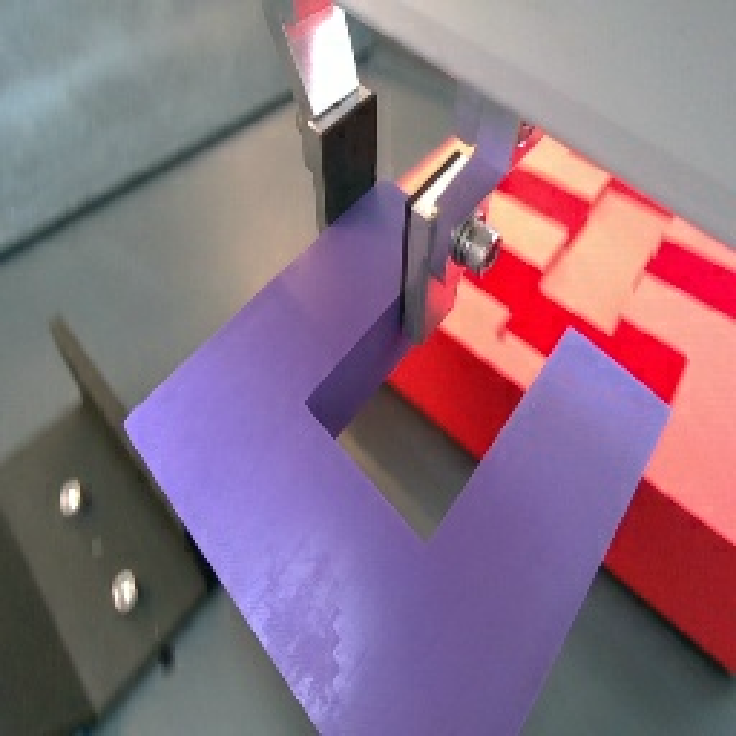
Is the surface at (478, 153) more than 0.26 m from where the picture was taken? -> Nope
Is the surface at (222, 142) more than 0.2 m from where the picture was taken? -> Yep
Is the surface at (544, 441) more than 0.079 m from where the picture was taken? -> Yep
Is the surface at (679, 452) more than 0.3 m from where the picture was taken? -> Nope
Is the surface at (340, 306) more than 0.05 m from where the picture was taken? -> Yep
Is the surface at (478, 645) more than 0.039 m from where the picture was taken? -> Yep
